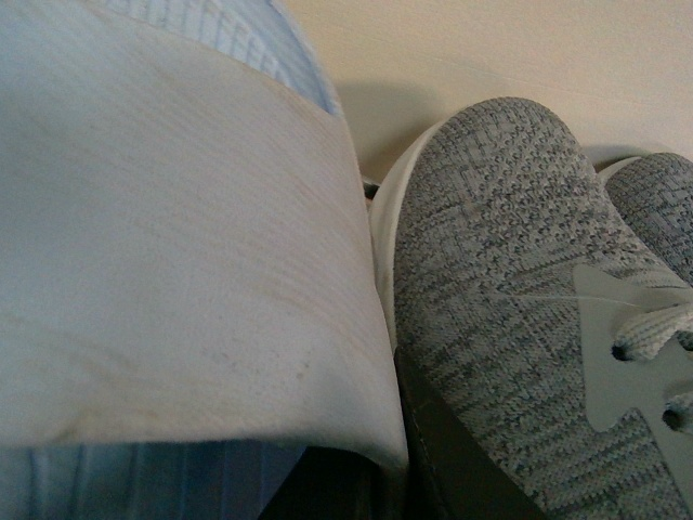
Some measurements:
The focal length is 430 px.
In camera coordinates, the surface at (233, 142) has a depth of 70mm.
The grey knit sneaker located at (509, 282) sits 98mm from the camera.
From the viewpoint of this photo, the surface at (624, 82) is 148mm away.
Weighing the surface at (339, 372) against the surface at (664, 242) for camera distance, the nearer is the surface at (339, 372).
